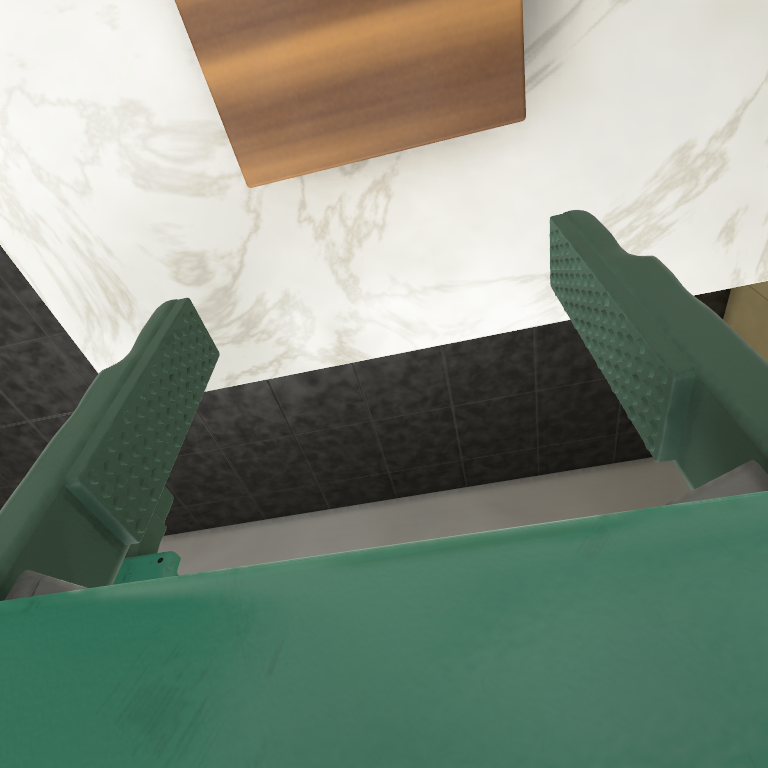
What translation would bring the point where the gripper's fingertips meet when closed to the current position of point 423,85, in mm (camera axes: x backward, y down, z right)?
(-74, -107, 22)

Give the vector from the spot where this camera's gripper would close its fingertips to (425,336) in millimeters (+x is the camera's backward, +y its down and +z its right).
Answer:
(-229, -9, 36)

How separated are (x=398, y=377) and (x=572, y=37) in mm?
1304

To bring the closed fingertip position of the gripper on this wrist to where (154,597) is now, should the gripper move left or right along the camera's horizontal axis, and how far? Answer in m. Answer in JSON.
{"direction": "left", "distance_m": 0.020}

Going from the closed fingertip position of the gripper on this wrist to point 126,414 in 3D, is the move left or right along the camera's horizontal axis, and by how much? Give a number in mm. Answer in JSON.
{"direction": "left", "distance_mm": 52}

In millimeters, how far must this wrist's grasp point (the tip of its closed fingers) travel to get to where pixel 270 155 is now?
133

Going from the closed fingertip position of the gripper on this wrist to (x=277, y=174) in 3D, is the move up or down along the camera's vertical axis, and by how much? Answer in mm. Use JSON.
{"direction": "up", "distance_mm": 77}

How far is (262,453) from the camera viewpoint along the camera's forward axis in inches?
69.04

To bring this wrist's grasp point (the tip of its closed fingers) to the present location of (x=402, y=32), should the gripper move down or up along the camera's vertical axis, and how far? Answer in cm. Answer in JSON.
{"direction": "up", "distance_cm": 12.2}

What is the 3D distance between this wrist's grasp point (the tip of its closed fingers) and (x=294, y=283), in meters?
0.211

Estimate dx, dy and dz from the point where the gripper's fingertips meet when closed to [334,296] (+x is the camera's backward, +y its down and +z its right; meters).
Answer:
(-0.205, -0.036, -0.031)

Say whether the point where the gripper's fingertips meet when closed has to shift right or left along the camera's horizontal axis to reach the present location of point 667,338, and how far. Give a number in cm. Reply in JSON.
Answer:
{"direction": "right", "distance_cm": 5.3}

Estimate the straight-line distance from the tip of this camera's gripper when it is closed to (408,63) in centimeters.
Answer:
13.3

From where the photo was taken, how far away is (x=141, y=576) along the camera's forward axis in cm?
33.9

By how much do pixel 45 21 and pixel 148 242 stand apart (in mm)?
118

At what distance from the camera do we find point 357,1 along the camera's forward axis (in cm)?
19.8

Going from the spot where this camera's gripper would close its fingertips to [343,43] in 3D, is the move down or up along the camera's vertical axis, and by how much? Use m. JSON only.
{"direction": "up", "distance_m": 0.118}

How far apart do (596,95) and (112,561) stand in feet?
1.042

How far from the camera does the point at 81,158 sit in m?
0.286

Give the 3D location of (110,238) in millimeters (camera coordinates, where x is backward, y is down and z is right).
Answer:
(-317, -96, -180)
